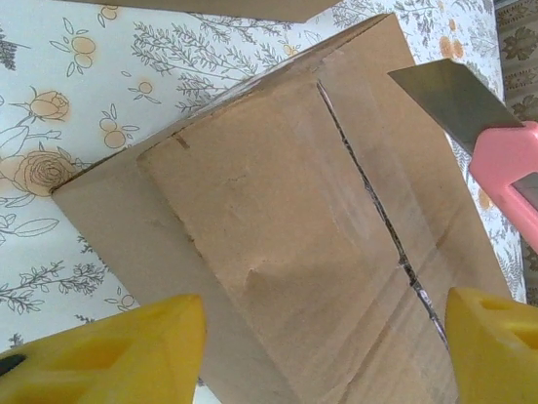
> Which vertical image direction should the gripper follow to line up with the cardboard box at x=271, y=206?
up
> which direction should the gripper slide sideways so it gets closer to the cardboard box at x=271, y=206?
left
